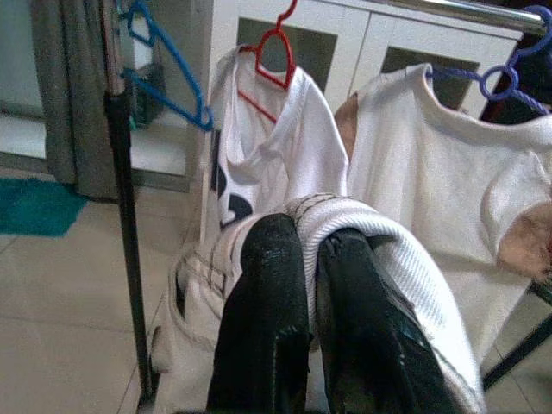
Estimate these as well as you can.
Given the white tee @ <448, 207> and point <510, 129>, return the one farther from the camera.
Answer: The white tee @ <448, 207>.
what is distance of point <236, 189> to the camera
Give it in inches.
Answer: About 18.9 inches.
Need to know the nearer one: point <303, 166> or point <378, 14>.
Answer: Point <303, 166>.
